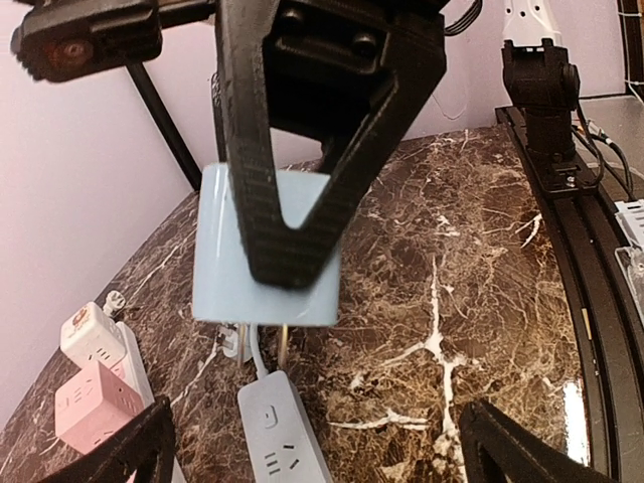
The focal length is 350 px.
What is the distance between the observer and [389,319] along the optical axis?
28.7 cm

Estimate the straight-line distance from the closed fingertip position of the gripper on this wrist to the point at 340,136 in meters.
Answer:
0.10

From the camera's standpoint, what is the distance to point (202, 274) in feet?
0.28

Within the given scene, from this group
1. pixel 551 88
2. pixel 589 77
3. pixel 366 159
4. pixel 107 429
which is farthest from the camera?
pixel 589 77

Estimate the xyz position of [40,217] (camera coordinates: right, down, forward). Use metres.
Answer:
(-0.501, -0.046, 0.496)

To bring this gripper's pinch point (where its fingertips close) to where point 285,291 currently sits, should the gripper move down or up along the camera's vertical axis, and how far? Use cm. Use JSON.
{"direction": "up", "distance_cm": 4.2}

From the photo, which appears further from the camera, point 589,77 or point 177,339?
point 589,77

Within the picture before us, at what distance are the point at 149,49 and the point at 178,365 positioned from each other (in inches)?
12.80

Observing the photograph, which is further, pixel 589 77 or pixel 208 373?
pixel 589 77

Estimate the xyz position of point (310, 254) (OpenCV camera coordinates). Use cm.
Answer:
(-0.1, 0.3, 8.3)

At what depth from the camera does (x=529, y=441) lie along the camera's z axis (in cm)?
6.2

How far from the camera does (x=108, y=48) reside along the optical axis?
86 millimetres

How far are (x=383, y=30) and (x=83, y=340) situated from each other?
0.37 metres

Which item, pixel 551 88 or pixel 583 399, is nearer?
pixel 583 399

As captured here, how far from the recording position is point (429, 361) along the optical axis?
0.782ft

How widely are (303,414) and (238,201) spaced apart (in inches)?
7.51

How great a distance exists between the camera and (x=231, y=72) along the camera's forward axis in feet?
0.24

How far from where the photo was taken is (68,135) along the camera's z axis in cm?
55.6

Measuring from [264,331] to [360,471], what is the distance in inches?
6.84

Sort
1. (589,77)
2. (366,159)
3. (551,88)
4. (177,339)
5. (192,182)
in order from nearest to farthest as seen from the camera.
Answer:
1. (366,159)
2. (551,88)
3. (177,339)
4. (589,77)
5. (192,182)

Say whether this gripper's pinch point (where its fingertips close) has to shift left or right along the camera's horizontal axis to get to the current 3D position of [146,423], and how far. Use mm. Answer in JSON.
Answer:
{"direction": "left", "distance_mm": 47}

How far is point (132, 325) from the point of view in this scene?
1.426ft

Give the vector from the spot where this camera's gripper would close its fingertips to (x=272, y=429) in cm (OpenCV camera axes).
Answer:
(-3.1, 7.3, 11.9)

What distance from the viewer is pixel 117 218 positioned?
2.148 feet

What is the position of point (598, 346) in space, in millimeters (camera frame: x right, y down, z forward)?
(203, 74, 180)

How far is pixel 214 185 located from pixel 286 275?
0.03m

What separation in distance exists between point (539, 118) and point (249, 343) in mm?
403
